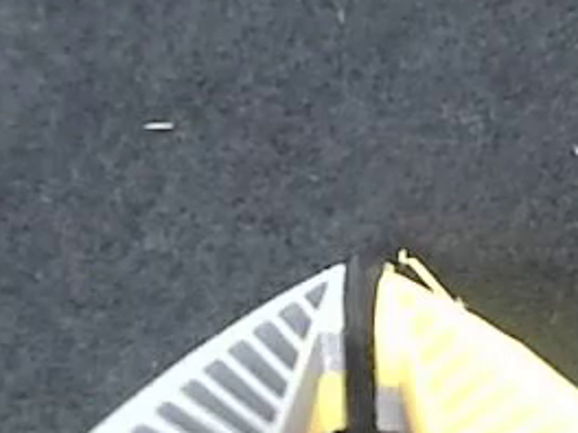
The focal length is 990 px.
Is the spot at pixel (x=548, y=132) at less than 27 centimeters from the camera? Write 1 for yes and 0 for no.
1

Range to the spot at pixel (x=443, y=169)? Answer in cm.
12.5 centimeters

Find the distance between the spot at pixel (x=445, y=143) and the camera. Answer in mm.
124 millimeters

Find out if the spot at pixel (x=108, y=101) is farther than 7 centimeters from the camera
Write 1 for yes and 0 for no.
1

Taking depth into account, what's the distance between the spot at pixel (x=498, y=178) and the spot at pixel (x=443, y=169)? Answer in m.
0.007 meters

